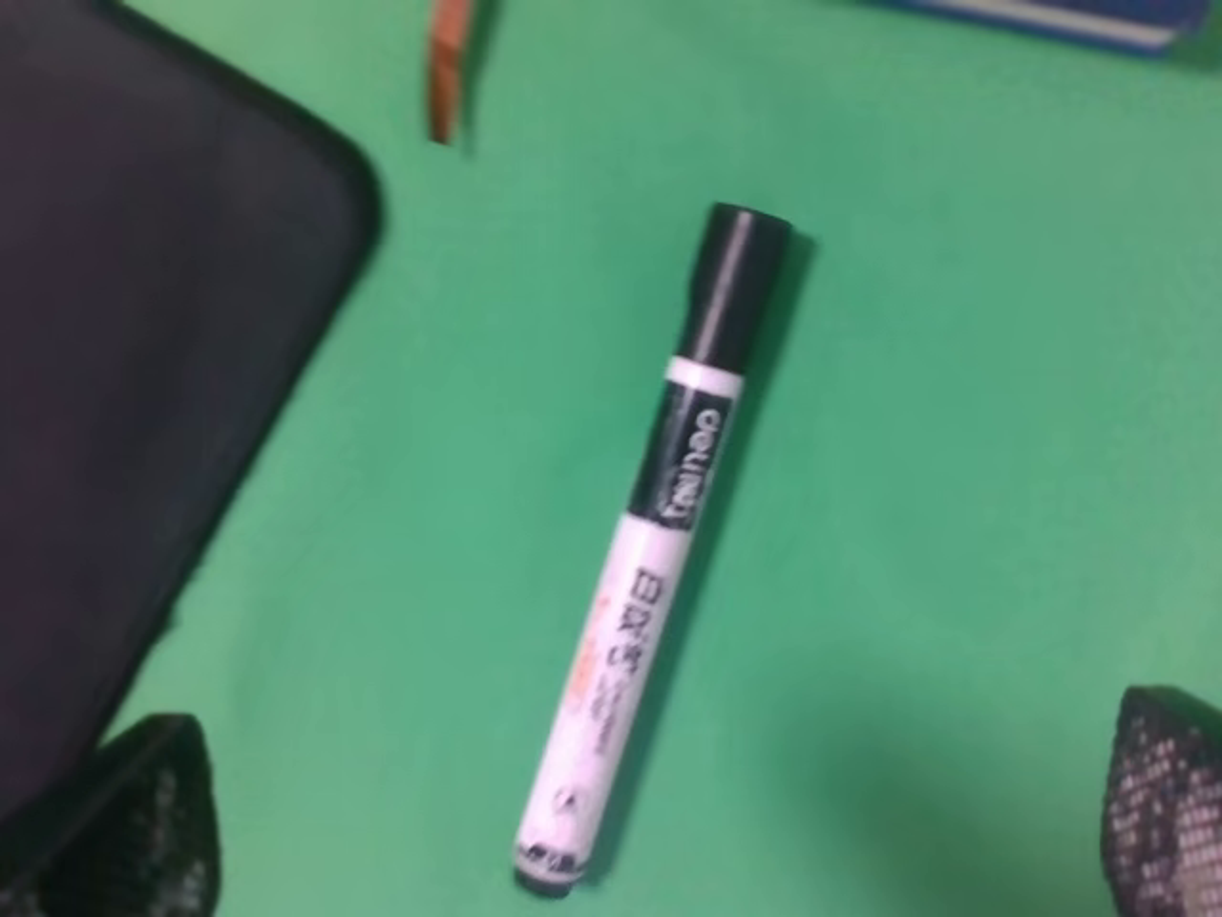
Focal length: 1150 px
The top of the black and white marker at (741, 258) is 0.7 in above the table.
